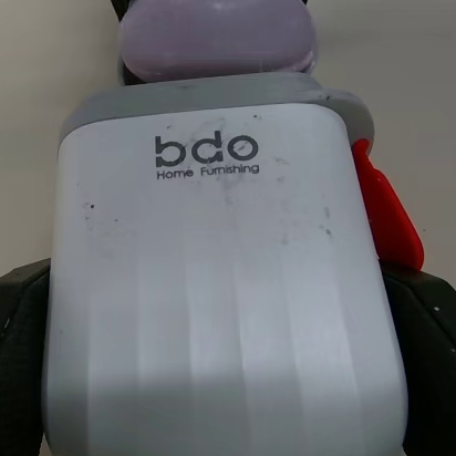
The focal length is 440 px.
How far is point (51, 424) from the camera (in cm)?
6.8
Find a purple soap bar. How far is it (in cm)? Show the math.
Position in the image: (187, 29)
Edge pixels: (121, 30), (313, 30)
Size in pixels = 313 - 121 = 192 px
Actual size ~ 4.5 cm
Depth = focal length * actual size / size in pixels = 440 * 4.5 / 192 = 10.3 cm
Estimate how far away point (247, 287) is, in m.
0.069
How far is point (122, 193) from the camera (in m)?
0.081
